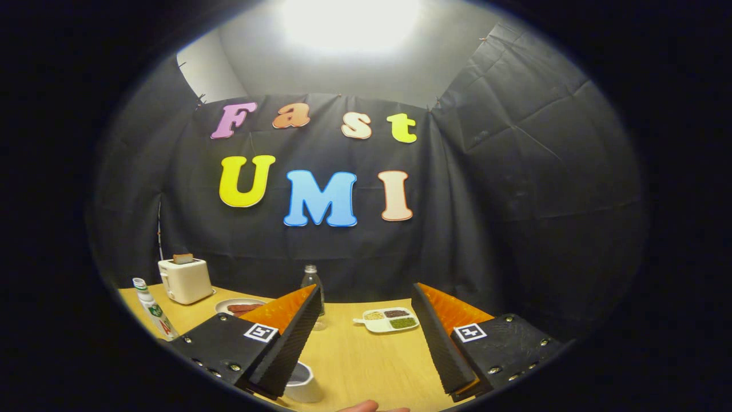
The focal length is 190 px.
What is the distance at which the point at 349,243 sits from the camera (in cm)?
83.8

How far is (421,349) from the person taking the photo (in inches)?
12.67

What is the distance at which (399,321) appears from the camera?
0.469m

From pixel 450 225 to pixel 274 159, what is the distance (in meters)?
0.965

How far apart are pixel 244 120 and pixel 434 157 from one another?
3.928 ft

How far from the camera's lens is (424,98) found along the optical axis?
3.628ft

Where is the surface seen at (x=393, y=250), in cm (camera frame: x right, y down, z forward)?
(11.0, 20.3, 86.5)

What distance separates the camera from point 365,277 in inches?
32.32

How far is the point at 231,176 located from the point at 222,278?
2.007ft

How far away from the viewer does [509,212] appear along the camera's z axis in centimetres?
64.2

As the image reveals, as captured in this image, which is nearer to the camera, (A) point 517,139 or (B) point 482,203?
(A) point 517,139

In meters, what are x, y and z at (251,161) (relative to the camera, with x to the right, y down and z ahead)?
(-0.627, -0.317, 0.814)

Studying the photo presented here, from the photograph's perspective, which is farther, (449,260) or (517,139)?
(449,260)

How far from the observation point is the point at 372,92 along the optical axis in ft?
3.466

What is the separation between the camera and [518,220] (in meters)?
0.602

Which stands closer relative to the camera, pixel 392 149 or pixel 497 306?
pixel 497 306

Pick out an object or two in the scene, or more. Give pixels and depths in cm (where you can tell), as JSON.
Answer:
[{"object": "white toaster", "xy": [185, 278]}, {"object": "white divided dish", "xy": [389, 319], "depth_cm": 48.5}, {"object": "wooden table", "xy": [360, 355]}, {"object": "small clear bottle", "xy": [311, 281]}, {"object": "green-and-white tube", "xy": [153, 309]}, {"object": "white cup", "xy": [303, 382]}]

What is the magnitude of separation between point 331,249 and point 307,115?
2.900ft
